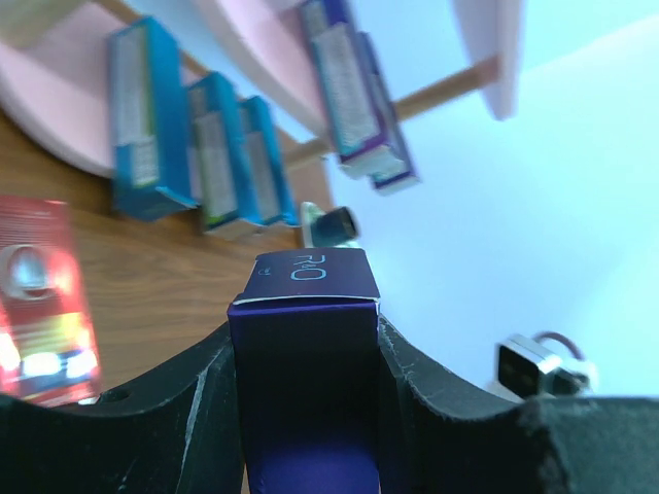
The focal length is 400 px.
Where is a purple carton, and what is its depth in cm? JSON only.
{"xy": [365, 146], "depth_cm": 33.8}
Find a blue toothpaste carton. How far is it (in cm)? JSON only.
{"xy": [147, 92], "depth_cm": 34.0}
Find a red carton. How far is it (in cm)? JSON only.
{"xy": [48, 352], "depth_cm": 23.1}
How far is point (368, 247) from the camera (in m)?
0.96
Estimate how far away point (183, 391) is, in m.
0.07
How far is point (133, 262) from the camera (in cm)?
35.8
